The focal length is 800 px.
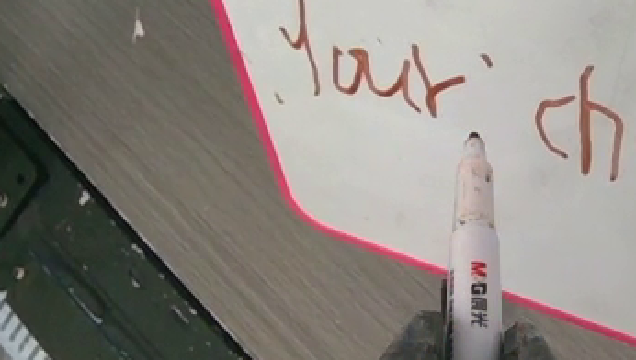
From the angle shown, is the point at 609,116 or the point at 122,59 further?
the point at 122,59

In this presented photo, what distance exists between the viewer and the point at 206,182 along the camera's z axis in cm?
52.9

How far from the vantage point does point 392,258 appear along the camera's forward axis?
1.512ft

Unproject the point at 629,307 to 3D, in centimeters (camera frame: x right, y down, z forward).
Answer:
(14.3, 5.9, 34.5)

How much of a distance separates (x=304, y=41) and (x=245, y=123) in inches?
6.74

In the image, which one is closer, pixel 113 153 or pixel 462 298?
pixel 462 298

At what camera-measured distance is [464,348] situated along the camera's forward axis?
0.130 metres

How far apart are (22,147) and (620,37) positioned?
45.5 cm

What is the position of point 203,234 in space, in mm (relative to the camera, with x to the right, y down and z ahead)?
(-69, 35, 528)

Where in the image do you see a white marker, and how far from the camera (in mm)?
(471, 267), 145 mm

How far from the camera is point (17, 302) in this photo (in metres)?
0.597

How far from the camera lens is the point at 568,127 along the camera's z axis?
292 millimetres

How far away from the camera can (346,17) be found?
12.81 inches

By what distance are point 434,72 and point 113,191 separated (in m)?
0.309

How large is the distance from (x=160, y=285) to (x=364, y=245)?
14.7cm

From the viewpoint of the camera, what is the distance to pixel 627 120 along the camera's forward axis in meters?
0.273

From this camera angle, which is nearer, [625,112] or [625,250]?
[625,112]

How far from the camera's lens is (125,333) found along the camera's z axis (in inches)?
21.68
